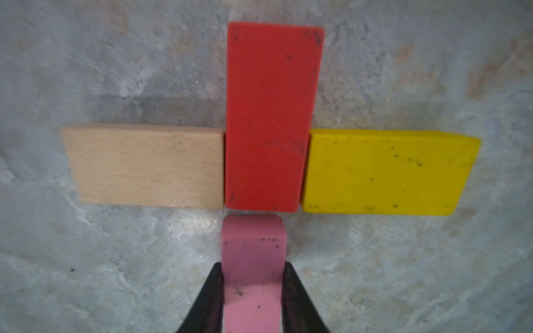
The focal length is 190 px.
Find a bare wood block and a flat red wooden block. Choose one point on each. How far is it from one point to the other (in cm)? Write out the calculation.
Bare wood block: pixel (143, 167), depth: about 7.3 cm
Flat red wooden block: pixel (271, 115), depth: about 6.6 cm
Gap across the image: about 5.2 cm
Depth gap = 7.3 - 6.6 = 0.7 cm
Straight-line distance = sqrt(gap across the image^2 + depth gap^2) = sqrt(5.2^2 + 0.7^2) = 5.2 cm
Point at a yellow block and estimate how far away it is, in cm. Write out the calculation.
Pixel: (386, 173)
Edges: (305, 170), (469, 174)
Apparent span = sqrt((469 - 305)^2 + (174 - 170)^2) = 164 px
Real span: about 6.4 cm
Depth = focal length * real span / apparent span = 190 * 6.4 / 164 = 7.4 cm
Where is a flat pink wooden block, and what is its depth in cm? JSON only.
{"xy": [254, 239], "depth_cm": 7.8}
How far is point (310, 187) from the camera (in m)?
0.075
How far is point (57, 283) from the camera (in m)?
0.109
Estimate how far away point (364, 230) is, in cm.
9.8
